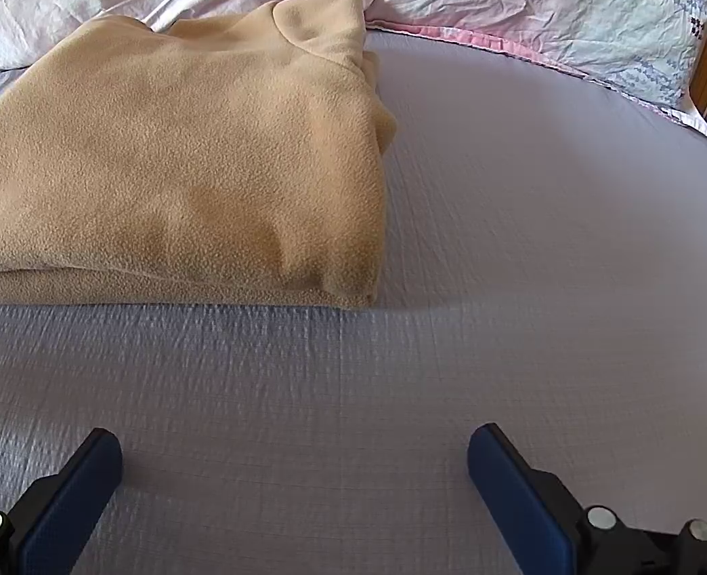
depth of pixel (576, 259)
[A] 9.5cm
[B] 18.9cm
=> B
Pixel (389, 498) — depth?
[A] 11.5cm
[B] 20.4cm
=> A
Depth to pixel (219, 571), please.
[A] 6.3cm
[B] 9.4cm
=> B
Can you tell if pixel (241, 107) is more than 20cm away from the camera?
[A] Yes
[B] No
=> B
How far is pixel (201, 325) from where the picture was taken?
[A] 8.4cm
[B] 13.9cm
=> B
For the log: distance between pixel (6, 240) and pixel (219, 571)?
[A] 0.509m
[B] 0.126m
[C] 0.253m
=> B
